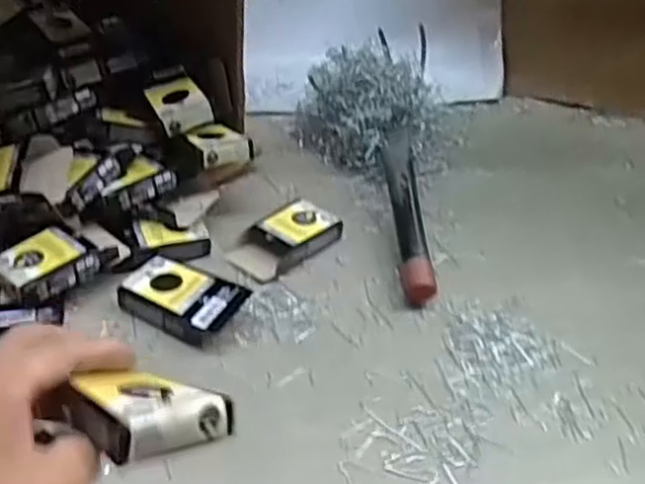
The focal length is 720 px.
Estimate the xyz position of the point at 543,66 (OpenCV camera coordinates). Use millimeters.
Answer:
(282, -224, 944)

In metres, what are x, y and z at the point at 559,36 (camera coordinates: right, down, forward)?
(0.295, -0.257, 0.921)

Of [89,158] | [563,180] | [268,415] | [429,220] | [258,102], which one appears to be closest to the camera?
[268,415]

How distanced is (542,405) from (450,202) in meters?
0.258

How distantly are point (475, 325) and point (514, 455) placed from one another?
12.3 cm

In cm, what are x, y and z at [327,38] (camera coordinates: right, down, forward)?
(0.6, -26.9, 95.7)

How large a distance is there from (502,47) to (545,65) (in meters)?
0.064

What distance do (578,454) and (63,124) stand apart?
50.3cm

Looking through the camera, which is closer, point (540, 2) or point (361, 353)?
point (361, 353)

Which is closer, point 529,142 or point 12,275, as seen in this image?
point 12,275

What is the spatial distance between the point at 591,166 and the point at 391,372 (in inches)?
15.86

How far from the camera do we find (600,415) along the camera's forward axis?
53.3 cm

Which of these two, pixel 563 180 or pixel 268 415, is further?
pixel 563 180

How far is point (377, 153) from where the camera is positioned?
2.440 ft

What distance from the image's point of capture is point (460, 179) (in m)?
0.783

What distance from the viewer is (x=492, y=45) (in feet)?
3.039

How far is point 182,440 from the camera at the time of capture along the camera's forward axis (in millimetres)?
288

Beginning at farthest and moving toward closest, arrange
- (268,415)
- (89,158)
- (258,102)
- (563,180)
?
1. (258,102)
2. (563,180)
3. (89,158)
4. (268,415)

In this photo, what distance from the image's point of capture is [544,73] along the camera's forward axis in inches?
37.32

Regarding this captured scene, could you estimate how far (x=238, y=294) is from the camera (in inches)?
22.57

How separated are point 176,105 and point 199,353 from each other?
0.234 metres

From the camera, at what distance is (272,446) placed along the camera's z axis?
49.0 centimetres

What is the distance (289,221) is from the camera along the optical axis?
0.656m
